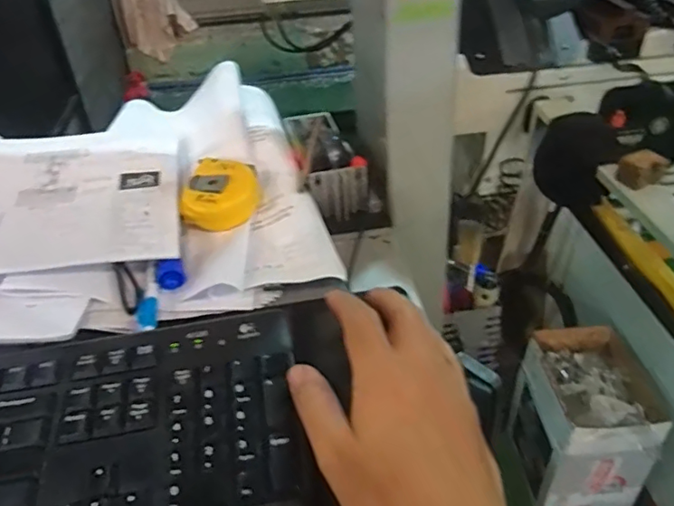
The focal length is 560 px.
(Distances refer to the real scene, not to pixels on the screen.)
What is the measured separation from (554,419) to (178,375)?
1033 millimetres

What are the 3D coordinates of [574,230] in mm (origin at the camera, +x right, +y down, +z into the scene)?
(654, -63, 1533)

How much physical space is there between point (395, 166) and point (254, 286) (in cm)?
16.8

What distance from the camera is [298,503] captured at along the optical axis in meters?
0.306

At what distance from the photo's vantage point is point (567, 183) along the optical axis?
1.378 meters

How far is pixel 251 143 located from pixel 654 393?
3.668ft

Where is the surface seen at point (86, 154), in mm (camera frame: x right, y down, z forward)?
(-249, -98, 552)

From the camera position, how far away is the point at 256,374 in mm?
360

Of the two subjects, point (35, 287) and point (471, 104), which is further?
point (471, 104)

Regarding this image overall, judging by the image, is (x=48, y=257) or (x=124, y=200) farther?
(x=124, y=200)

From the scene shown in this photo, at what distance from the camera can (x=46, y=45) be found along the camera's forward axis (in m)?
1.225

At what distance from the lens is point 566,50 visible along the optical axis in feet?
1.557

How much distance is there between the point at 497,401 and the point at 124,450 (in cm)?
141.7

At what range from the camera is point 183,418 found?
0.337 m

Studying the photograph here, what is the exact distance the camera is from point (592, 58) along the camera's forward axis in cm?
153.1

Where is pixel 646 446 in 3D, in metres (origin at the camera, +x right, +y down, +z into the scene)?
(0.617, 0.386, 1.120)

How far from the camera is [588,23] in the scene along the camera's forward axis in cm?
154.7

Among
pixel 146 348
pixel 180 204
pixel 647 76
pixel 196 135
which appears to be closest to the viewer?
pixel 146 348

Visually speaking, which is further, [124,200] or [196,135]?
[196,135]

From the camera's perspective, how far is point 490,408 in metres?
1.551

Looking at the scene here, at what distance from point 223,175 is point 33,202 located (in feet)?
0.557

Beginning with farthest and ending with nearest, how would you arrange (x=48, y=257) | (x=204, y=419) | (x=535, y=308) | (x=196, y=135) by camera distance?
1. (x=535, y=308)
2. (x=196, y=135)
3. (x=48, y=257)
4. (x=204, y=419)

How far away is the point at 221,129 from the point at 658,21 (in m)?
1.590
